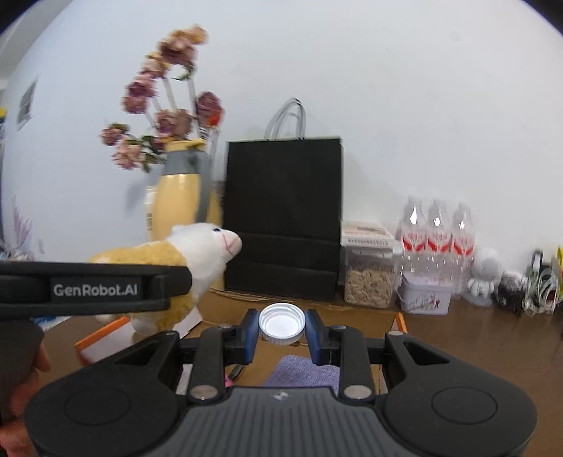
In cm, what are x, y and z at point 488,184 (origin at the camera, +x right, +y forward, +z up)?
(50.5, 47.5, 16.9)

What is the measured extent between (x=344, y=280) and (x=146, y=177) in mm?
668

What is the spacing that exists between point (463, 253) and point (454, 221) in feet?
0.257

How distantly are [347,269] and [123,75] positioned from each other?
1.027m

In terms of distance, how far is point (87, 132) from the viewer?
2.555 ft

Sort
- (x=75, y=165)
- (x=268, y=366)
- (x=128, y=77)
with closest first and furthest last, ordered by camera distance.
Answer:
(x=268, y=366), (x=128, y=77), (x=75, y=165)

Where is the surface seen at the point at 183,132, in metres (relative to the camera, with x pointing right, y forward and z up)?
(-0.200, 0.461, 0.245)

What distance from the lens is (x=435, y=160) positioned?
506 mm

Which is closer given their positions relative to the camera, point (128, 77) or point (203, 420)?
point (203, 420)

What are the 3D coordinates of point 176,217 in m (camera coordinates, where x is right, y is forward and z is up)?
(-0.183, 0.424, 0.062)

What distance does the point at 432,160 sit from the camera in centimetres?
50.8

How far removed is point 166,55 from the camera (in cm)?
31.9

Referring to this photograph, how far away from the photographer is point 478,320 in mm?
408

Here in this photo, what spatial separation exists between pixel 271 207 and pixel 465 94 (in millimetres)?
571

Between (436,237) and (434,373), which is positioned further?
(436,237)

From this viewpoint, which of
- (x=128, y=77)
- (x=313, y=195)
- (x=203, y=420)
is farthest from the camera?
(x=128, y=77)

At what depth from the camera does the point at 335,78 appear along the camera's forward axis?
1.717 feet

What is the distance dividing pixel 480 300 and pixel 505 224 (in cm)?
20.7

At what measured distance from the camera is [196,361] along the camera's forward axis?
7.1cm

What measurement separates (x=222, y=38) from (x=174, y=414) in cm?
85.9

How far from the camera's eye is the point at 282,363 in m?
0.283

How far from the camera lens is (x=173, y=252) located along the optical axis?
173mm
